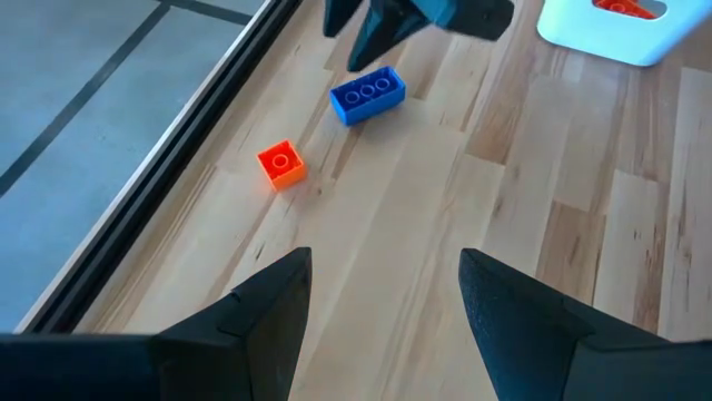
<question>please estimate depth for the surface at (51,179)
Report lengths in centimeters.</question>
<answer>136.0 centimeters</answer>
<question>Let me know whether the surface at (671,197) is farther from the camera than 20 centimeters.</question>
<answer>yes</answer>
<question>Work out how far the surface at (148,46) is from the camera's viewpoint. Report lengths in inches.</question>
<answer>64.9 inches</answer>
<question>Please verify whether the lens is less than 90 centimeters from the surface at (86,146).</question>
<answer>no</answer>
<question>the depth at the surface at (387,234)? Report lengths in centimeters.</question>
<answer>29.7 centimeters</answer>
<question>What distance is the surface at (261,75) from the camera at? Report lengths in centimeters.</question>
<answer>38.0 centimeters</answer>
